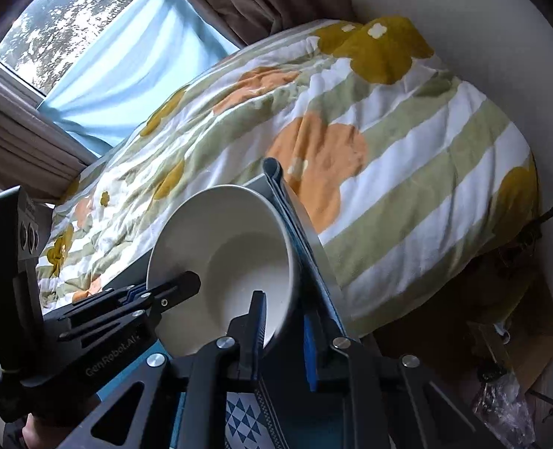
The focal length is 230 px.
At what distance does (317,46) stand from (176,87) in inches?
32.27

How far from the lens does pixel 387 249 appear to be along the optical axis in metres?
0.310

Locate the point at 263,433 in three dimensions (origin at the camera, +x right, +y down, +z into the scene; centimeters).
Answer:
(-1.2, 16.4, 12.2)

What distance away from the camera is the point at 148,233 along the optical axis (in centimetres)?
50.0

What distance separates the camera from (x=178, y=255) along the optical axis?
15.4 cm

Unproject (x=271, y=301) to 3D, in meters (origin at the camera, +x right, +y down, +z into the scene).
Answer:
(-0.003, 0.049, 0.141)

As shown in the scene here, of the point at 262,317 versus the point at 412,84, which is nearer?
the point at 262,317

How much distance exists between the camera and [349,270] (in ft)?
1.052

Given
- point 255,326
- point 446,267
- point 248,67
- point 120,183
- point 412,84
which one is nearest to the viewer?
point 255,326

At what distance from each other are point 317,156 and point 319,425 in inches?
15.94

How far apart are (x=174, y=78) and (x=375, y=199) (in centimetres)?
121.9

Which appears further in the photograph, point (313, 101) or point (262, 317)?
point (313, 101)

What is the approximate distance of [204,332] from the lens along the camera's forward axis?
0.466 feet

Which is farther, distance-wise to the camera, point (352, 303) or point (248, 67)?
point (248, 67)

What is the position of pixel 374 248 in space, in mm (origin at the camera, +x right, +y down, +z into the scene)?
(146, 34, 316)

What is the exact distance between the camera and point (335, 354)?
68mm

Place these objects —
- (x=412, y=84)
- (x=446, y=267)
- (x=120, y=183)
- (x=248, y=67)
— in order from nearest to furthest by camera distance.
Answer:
(x=446, y=267)
(x=412, y=84)
(x=248, y=67)
(x=120, y=183)

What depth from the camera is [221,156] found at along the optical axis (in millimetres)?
479

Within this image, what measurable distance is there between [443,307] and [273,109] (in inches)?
29.70

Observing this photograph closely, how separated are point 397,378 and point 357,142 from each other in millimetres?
408

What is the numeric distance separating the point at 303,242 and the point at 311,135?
0.375m

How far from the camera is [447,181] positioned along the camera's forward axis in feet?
0.974

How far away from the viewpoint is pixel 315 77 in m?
0.466
